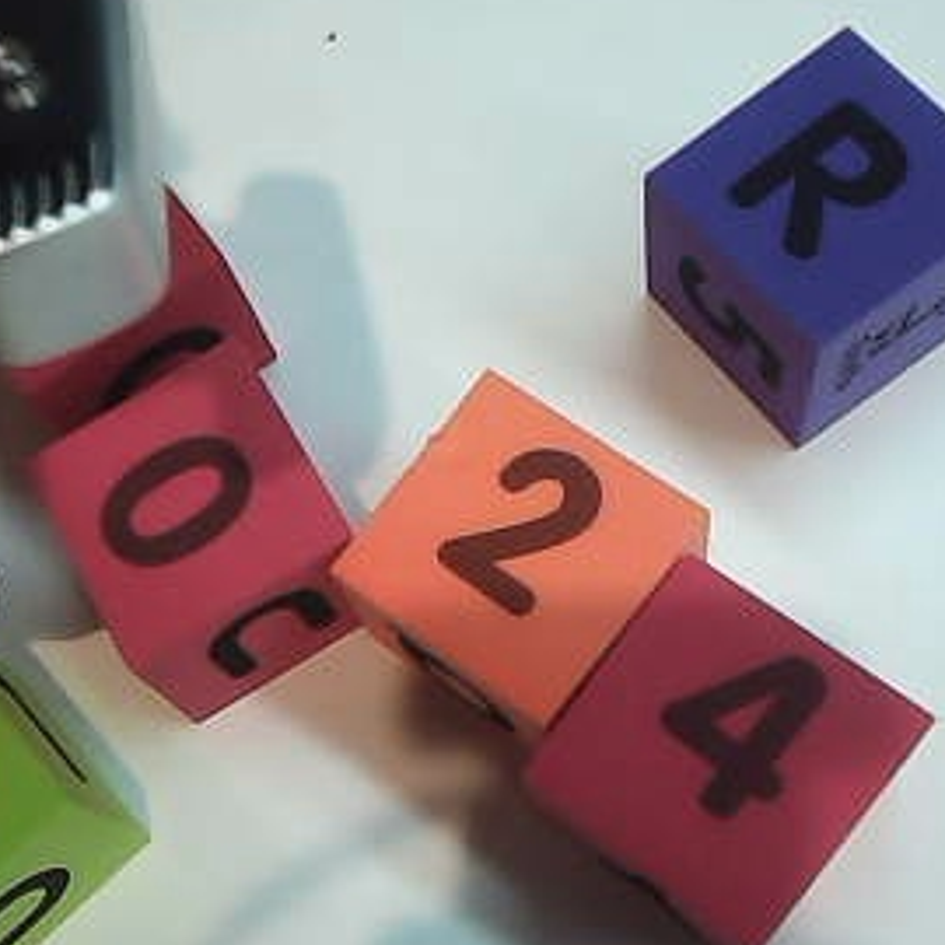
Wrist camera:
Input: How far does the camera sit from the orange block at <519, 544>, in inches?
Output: It's roughly 11.5 inches from the lens.
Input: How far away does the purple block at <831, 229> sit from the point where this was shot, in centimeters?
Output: That's 30.2 centimeters.
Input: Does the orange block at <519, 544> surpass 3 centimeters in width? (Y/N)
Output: Y.
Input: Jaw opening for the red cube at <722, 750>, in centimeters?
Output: Roughly 4.9 centimeters.
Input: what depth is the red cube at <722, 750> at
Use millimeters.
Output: The camera is 274 millimeters from the red cube at <722, 750>.
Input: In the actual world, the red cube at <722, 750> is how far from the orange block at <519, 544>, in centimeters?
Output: My estimate is 5.1 centimeters.
